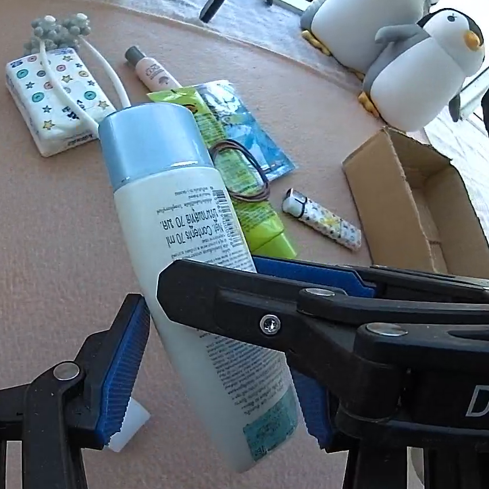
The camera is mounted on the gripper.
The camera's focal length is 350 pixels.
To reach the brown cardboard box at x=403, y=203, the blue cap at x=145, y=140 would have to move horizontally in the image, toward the right.
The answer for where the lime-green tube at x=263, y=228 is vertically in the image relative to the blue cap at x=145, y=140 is down.
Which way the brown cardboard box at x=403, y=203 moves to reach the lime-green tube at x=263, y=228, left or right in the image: left.
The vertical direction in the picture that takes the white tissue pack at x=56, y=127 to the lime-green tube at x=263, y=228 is down.
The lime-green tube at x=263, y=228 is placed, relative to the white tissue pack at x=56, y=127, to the right in this shot.
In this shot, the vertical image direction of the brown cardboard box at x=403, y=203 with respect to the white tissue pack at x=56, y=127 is down.
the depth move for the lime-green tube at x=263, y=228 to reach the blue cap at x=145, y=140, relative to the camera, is closer
